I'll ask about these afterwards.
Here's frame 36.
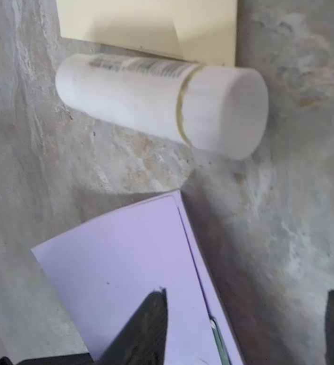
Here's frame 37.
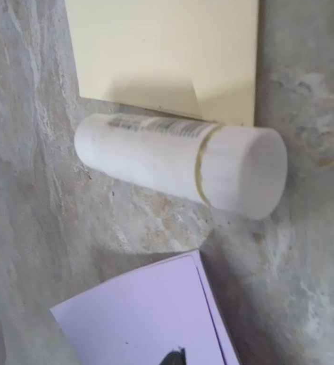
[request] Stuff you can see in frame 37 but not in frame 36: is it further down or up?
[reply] up
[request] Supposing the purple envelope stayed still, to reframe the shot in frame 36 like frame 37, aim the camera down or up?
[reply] up
